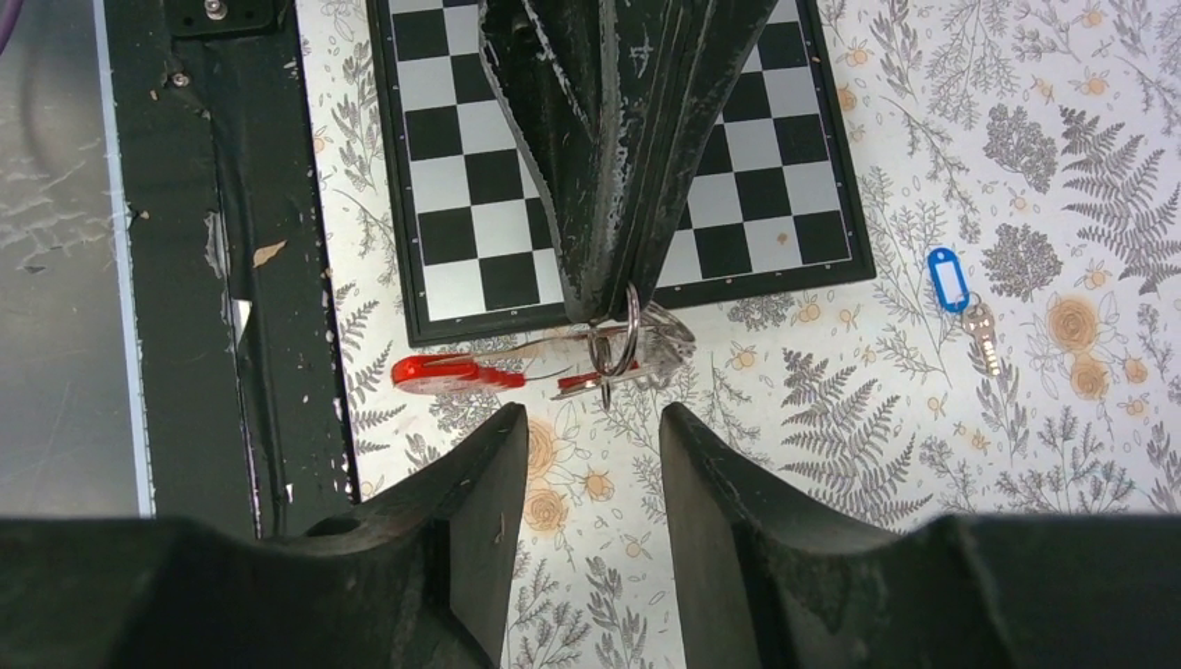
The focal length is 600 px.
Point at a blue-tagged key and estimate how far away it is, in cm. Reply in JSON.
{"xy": [949, 279], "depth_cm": 43.7}
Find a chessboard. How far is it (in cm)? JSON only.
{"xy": [769, 237], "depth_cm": 41.0}
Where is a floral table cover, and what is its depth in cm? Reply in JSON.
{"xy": [1010, 96], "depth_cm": 46.2}
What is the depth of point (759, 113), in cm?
42.0
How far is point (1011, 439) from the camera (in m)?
0.428
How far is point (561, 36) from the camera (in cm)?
12.9
